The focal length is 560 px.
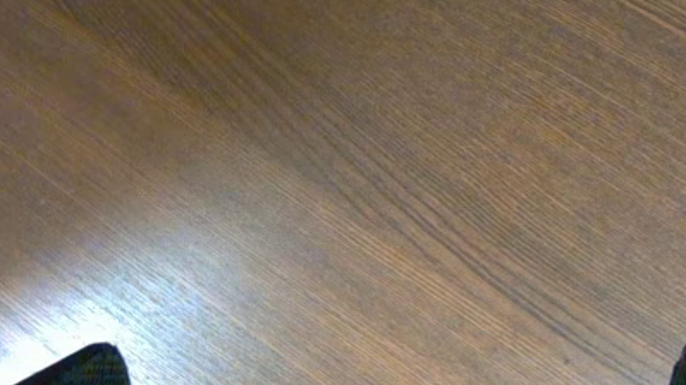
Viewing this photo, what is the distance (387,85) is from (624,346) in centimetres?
19.1

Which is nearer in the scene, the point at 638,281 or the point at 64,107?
the point at 638,281

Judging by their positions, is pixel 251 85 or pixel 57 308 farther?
pixel 57 308

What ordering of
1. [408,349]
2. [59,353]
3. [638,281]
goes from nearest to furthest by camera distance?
[638,281] < [408,349] < [59,353]

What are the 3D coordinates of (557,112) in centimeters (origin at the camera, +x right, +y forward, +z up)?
(11.3, 28.1, 4.2)

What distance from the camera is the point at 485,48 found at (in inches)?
11.37

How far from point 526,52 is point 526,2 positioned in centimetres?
2.6

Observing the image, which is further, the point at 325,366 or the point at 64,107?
the point at 64,107

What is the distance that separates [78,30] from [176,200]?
12.4 cm

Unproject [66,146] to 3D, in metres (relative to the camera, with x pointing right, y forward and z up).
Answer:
(-0.176, 0.377, 0.030)

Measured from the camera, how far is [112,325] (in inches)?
15.09

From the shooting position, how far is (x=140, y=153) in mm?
361

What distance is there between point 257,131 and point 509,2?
0.160m

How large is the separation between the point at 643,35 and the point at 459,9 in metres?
0.095

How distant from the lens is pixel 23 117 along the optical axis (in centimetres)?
38.5

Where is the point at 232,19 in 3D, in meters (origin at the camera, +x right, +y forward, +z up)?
(-0.063, 0.331, 0.101)

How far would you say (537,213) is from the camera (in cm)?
29.1

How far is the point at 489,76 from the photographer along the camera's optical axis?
0.951ft

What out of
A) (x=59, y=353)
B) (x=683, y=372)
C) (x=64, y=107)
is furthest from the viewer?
(x=59, y=353)

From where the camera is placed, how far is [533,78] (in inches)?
11.14

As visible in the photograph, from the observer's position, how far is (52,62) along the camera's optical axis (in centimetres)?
37.3

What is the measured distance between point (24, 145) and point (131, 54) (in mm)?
100

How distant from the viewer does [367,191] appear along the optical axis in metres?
0.318
